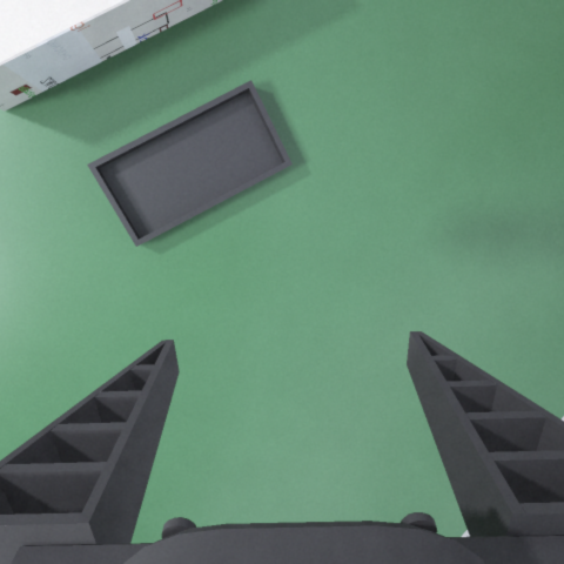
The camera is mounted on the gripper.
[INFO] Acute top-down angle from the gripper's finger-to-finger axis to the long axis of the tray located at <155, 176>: 25 degrees
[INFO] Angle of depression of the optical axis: 77 degrees
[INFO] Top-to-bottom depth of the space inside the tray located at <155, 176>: 0.4 inches
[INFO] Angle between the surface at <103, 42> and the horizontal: 90 degrees
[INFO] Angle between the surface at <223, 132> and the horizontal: 0 degrees
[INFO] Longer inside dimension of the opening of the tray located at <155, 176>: 3.7 inches
